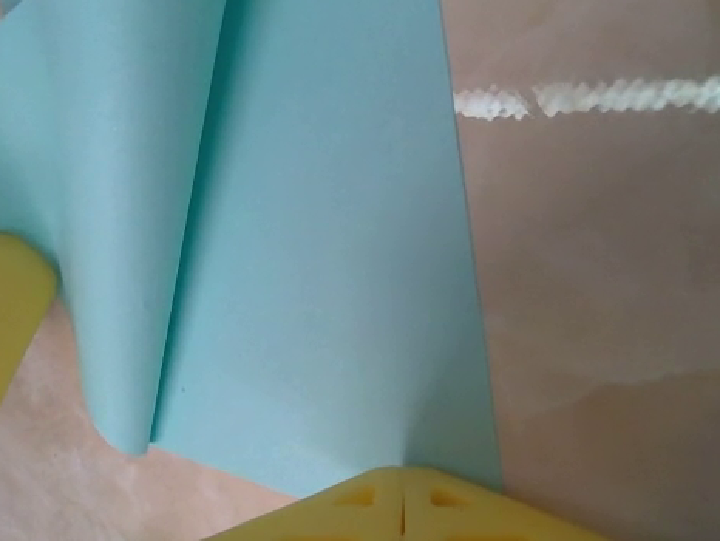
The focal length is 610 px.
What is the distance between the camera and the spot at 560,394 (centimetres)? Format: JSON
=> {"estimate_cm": 7.2}
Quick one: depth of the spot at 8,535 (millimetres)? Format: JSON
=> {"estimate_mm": 242}
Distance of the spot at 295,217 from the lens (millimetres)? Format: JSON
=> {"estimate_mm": 88}
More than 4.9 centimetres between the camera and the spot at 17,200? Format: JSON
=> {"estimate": true}
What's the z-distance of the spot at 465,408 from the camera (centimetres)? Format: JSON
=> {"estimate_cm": 8.1}
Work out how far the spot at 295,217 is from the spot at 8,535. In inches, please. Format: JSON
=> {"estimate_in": 8.9}
